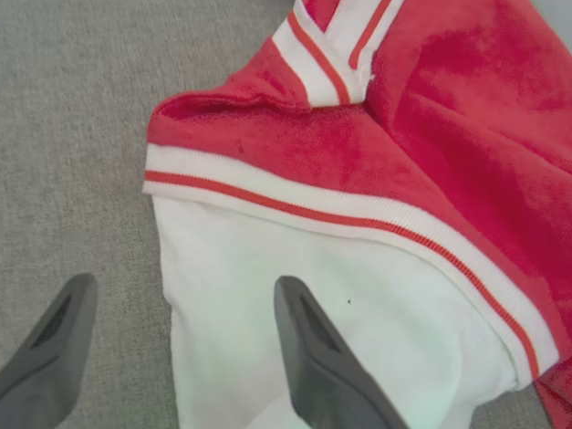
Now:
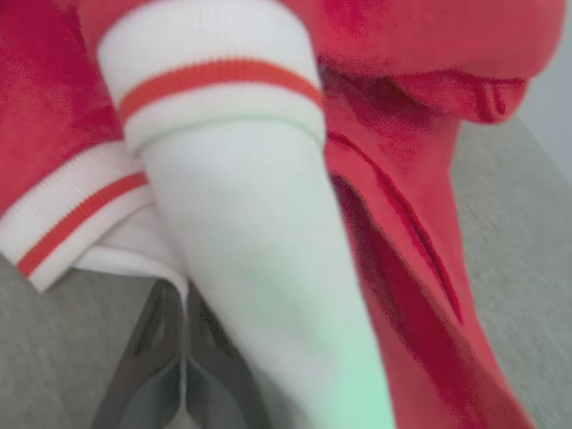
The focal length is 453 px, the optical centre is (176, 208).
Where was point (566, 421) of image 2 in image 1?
out of view
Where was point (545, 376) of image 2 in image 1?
out of view
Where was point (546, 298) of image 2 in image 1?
out of view
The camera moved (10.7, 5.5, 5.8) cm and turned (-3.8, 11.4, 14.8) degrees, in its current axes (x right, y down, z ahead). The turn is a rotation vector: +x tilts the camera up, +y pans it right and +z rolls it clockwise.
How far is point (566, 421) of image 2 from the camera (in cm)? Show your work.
Same point in image 1: out of view, so can't triangulate
Depth ≈ 13.6 cm
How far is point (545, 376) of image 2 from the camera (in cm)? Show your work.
Same point in image 1: out of view, so can't triangulate
Depth ≈ 14.0 cm
